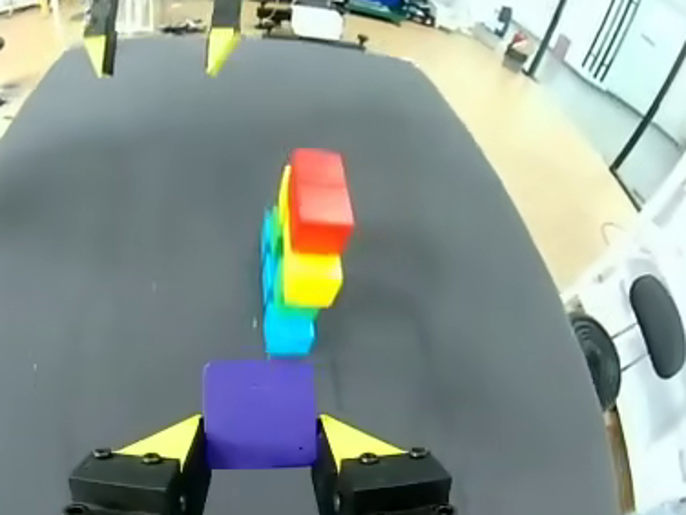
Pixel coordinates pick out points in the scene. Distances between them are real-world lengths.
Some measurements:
(1) How distant is the spot at pixel 124,112 from the spot at pixel 343,148? A rough figure will do. Use a full sentence.
Solution: Measured in 3D, the distance from the spot at pixel 343,148 to the spot at pixel 124,112 is 28 cm.
(2) camera to the spot at pixel 398,435 distance pls
A rough figure will do. Use a full sentence.
Solution: Looking through the camera, the spot at pixel 398,435 is about 26 cm away.
(3) Along the viewing direction, how far away is the spot at pixel 457,90? A rough figure will do. Use a full sentence.
Solution: The spot at pixel 457,90 appears at a camera distance of 270 cm.
(4) Pick the nearer of the spot at pixel 20,327 and the spot at pixel 488,199. Use a full sentence.
Solution: Looking at the spot at pixel 20,327 and the spot at pixel 488,199, the camera sits closer to the spot at pixel 20,327.
(5) Depth estimate for the spot at pixel 343,148, please. A rough figure will do. Use a full sentence.
Solution: Seen from the camera, the spot at pixel 343,148 lies at a depth of 45 cm.
